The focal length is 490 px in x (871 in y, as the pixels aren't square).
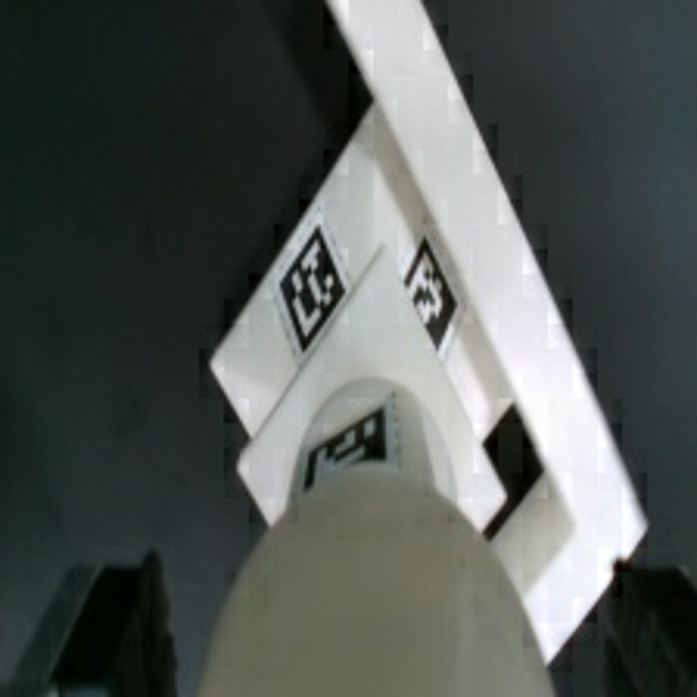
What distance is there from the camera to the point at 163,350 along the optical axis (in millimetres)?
199

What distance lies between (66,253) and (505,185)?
0.172m

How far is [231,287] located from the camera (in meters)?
0.196

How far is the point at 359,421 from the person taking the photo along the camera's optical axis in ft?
0.386

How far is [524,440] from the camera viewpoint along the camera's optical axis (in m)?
0.208

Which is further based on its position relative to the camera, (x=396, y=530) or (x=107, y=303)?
(x=107, y=303)

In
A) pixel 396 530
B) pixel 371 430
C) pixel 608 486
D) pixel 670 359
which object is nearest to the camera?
pixel 396 530

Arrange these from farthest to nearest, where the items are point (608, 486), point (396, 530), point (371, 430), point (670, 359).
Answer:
1. point (670, 359)
2. point (608, 486)
3. point (371, 430)
4. point (396, 530)

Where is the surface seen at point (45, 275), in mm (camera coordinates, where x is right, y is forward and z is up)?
(-121, 193, 15)

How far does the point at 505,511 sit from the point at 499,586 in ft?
0.491

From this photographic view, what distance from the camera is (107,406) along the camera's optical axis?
20.2 cm

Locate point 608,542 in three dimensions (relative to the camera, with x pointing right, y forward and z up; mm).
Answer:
(95, 183, -42)

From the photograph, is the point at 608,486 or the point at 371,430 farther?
the point at 608,486

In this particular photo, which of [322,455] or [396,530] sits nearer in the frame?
[396,530]

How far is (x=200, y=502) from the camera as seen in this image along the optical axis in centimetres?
20.9

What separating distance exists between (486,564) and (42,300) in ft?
0.623

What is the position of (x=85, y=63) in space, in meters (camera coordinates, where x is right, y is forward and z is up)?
(-0.099, 0.182, 0.058)

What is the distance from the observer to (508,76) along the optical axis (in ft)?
0.614

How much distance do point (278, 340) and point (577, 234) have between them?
4.73 inches

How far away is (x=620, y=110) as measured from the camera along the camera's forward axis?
0.190 metres

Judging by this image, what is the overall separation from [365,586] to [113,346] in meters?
0.166

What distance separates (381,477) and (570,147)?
5.84 inches

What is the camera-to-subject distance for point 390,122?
0.159m
